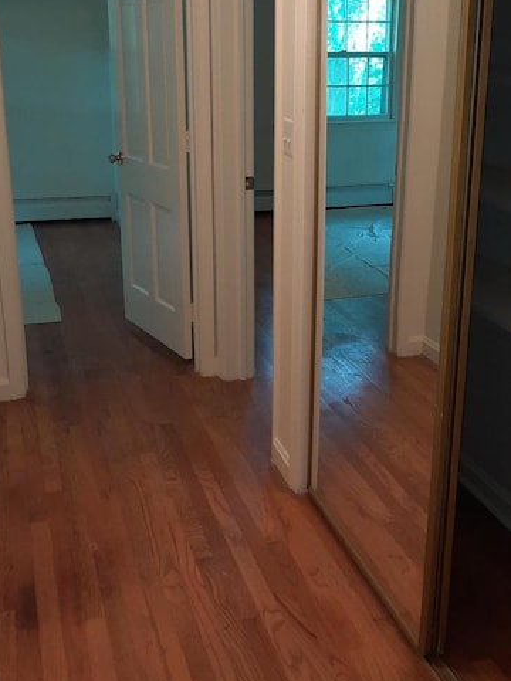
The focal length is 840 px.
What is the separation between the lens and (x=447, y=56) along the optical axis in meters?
1.98

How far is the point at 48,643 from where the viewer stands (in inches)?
93.1

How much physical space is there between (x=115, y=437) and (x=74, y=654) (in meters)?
1.24

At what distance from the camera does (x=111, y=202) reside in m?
7.18

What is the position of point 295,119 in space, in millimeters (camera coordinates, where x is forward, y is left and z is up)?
(2628, -129, 701)

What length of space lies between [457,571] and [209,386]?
1.63 metres

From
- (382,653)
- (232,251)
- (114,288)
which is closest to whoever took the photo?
(382,653)

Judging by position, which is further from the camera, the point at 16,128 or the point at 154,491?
the point at 16,128

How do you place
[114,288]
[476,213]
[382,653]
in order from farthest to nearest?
[114,288]
[382,653]
[476,213]

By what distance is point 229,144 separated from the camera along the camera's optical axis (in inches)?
142

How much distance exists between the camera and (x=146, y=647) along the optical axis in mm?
2336

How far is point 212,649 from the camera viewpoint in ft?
7.62

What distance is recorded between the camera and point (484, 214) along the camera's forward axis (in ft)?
8.91

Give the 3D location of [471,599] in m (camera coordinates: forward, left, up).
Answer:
(2.47, -0.64, -0.76)

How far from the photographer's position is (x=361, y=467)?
2895 millimetres

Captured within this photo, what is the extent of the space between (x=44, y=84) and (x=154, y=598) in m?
5.34

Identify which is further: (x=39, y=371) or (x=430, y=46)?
(x=39, y=371)

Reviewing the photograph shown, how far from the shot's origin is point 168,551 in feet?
9.00

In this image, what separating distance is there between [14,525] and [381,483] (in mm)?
1226

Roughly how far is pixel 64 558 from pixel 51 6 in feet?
17.2

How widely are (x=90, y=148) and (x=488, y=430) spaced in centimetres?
510

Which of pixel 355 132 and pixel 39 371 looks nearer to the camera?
pixel 355 132

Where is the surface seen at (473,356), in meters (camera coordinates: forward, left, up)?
(2.88, -0.76, -0.06)
